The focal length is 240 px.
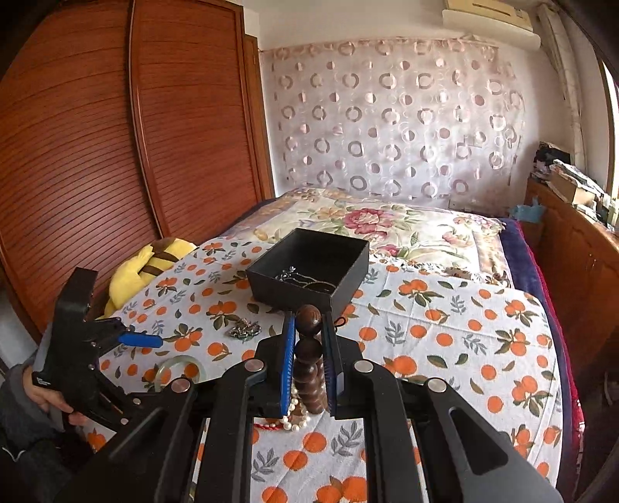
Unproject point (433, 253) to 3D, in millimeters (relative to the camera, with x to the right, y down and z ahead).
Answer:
(502, -30, 862)

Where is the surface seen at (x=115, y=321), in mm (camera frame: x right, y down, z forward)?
(-246, 77, 223)

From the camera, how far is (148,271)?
1.902 ft

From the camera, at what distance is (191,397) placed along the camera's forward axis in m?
0.06

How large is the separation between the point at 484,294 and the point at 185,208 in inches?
43.39

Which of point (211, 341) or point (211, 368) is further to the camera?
point (211, 341)

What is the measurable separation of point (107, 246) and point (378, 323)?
3.081 feet

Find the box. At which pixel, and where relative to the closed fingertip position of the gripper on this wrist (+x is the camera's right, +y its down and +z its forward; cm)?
[310, 271], offset (0.1, -2.1, 23.9)

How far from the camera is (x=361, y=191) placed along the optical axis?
2.10 metres

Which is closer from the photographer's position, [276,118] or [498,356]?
[498,356]

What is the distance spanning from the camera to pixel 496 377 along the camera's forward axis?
0.18 m

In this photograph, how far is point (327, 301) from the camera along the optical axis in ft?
0.82

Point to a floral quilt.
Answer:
(368,224)

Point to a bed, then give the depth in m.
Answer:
(445,329), 0.248 m

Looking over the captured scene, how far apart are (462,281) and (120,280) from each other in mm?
744

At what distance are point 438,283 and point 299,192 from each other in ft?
4.22

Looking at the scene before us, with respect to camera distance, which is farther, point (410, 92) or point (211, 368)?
point (410, 92)

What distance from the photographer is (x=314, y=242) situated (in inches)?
14.83

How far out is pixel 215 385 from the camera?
0.07 meters

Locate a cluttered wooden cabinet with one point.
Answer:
(573, 217)

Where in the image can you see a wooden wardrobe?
(116,136)

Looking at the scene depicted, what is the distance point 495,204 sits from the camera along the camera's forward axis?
153.2 centimetres

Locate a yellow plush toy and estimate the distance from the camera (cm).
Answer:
[155, 259], 60.2 cm
